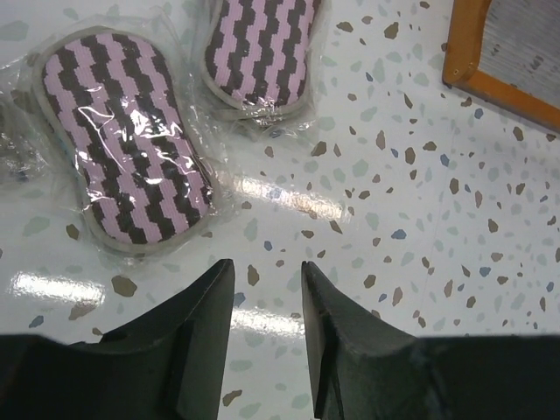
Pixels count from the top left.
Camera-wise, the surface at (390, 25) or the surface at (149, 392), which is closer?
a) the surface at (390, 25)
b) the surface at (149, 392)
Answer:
b)
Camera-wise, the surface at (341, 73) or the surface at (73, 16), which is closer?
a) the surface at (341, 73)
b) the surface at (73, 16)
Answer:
b)
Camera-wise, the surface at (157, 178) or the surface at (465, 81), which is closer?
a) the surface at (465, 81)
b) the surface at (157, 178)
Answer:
b)
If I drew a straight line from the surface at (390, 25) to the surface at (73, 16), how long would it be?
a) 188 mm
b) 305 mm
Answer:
b)
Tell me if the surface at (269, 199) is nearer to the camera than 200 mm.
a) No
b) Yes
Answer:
a)
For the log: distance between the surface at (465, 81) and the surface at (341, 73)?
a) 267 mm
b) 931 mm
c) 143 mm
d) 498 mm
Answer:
c)
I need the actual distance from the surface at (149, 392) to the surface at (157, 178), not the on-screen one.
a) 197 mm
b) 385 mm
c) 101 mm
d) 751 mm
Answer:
a)
